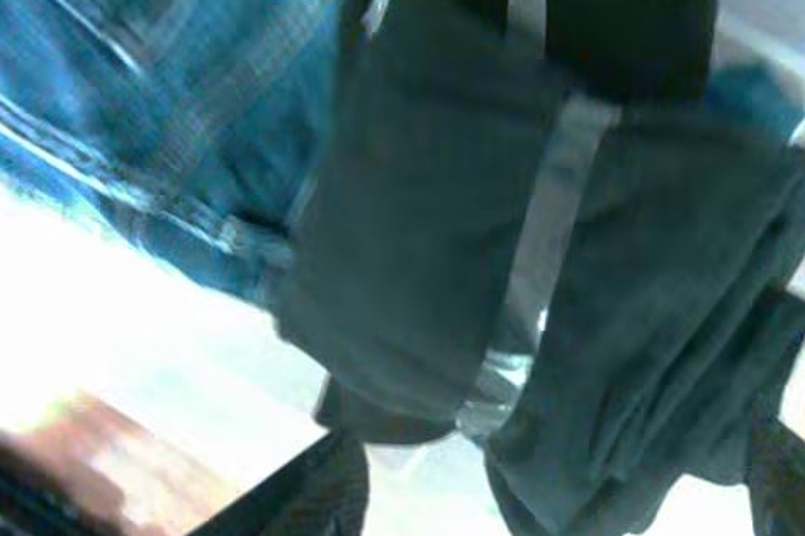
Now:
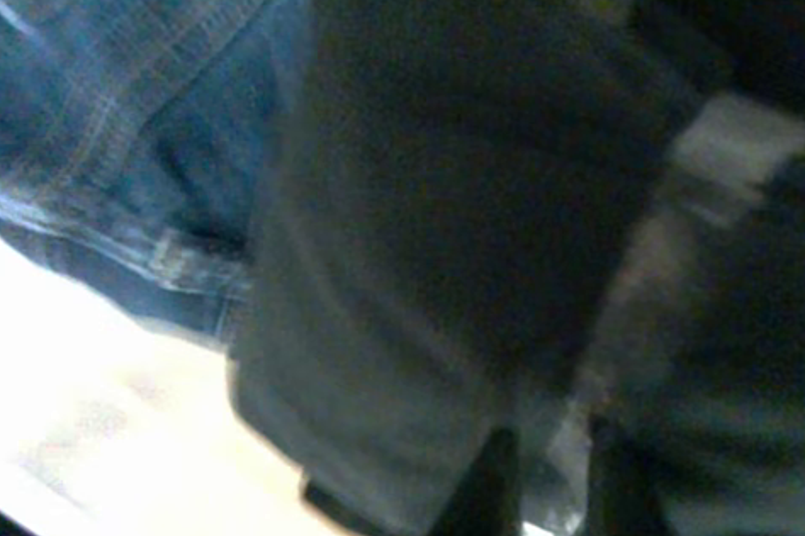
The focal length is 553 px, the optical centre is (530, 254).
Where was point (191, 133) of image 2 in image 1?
[245, 144]
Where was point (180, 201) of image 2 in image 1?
[236, 193]
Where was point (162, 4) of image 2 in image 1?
[230, 52]
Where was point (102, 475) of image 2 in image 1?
[125, 450]
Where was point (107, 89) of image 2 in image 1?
[188, 112]
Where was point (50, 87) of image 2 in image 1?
[149, 111]
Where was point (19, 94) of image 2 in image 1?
[128, 115]
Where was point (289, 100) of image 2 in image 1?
[318, 121]
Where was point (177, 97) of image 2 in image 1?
[237, 118]
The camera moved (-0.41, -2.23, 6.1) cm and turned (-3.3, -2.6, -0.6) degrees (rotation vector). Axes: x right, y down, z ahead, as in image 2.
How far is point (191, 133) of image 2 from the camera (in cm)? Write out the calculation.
In image 1: (245, 144)
Lens distortion: small
Corrected for the turn = (245, 144) rotated by (3.3, 2.6, 0.6) degrees = (274, 110)
Parallax in x = 274 - 191 = 83 px
Pixels from centre = 274 - 530 = -256 px
Depth = (focal length * move right - pixels from centre * move ahead) / parallax = (553 * (-0.41) - (-256) * 6.1) / 83 = (-226.73 - (-1561.6)) / 83 = 1334.87 / 83 = 16.1 cm
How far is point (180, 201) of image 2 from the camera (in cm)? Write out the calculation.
In image 1: (236, 193)
Lens distortion: small
Corrected for the turn = (236, 193) rotated by (3.3, 2.6, 0.6) degrees = (266, 159)
Parallax in x = 266 - 180 = 86 px
Pixels from centre = 266 - 530 = -264 px
Depth = (focal length * move right - pixels from centre * move ahead) / parallax = (553 * (-0.41) - (-264) * 6.1) / 86 = (-226.73 - (-1610.4)) / 86 = 1383.67 / 86 = 16.1 cm
